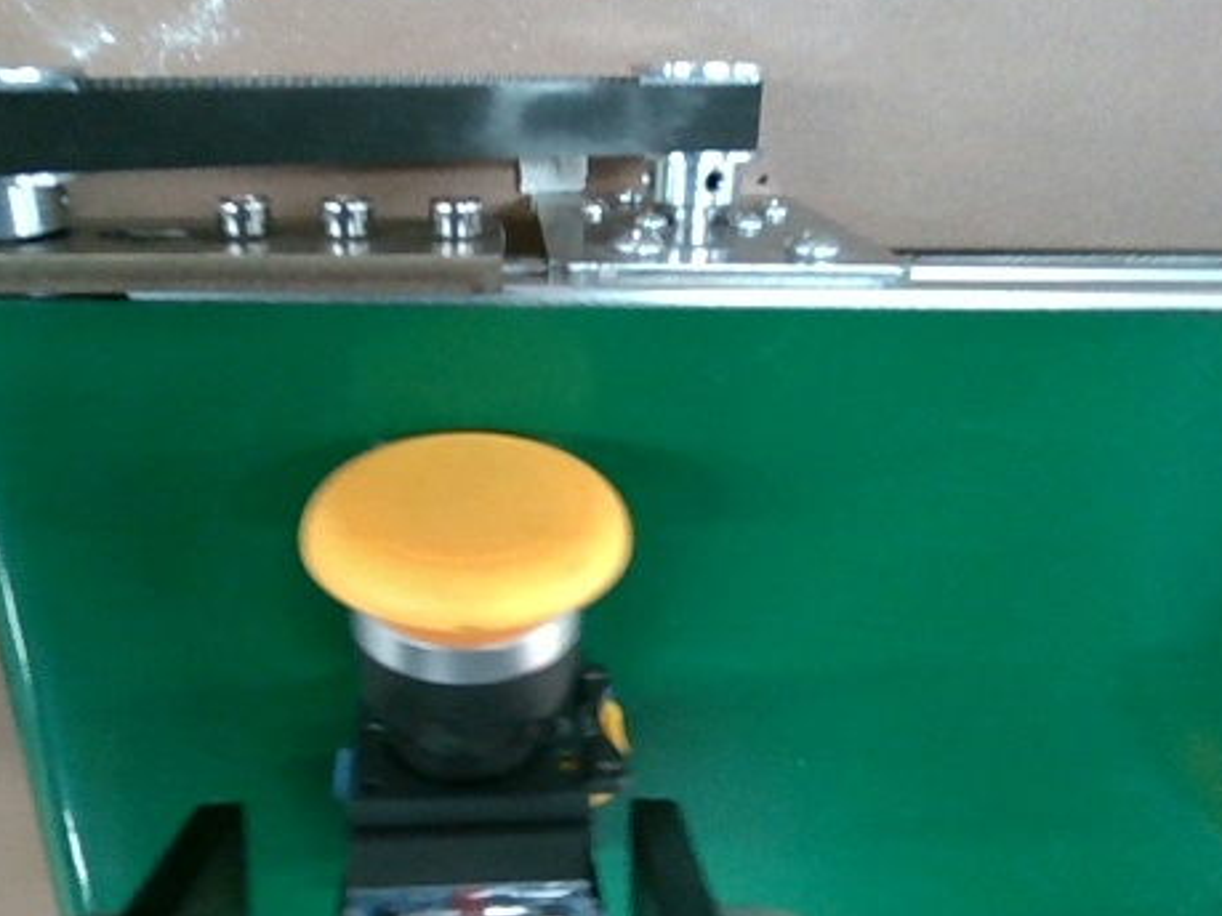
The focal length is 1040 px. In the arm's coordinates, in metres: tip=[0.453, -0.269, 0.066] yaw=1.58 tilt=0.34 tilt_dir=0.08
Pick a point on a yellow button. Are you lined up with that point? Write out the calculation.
Yellow button: at (456, 536)
Going straight down, the gripper lands at: (438, 851)
Gap right in the image ~ 0.006 m
Gap up in the image ~ 0.062 m
Image right, in the arm's axes = (cos(yaw), sin(yaw)) = (cos(1.58), sin(1.58)) = (-0.009, 1.000)
Image up, in the arm's axes = (-sin(yaw), cos(yaw)) = (-1.000, -0.009)
Move = gap right * image right + gap up * image up = 0.006 * (-0.009, 1.000) + 0.062 * (-1.000, -0.009) = (-0.062, 0.005) m
Target = tip + move = (0.453, -0.269) + (-0.062, 0.005) = (0.391, -0.264) m
Length of the move = sqrt((-0.062)**2 + 0.005**2) = 0.062 m
Lined up (within 0.02 m)? 0.062 >= 0.02, so no
